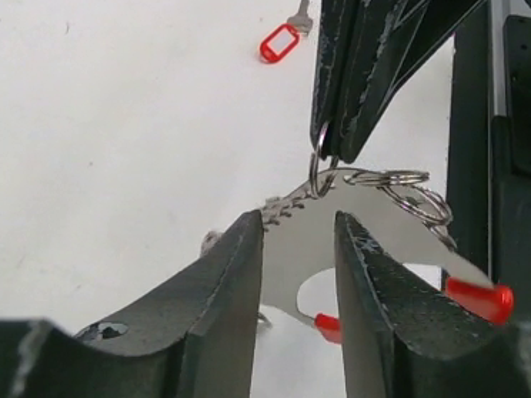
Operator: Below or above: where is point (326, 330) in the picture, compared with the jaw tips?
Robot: Below
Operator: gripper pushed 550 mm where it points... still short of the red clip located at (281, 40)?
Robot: Nope
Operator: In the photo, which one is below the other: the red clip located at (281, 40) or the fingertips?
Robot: The fingertips
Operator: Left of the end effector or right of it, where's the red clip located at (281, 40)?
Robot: Left
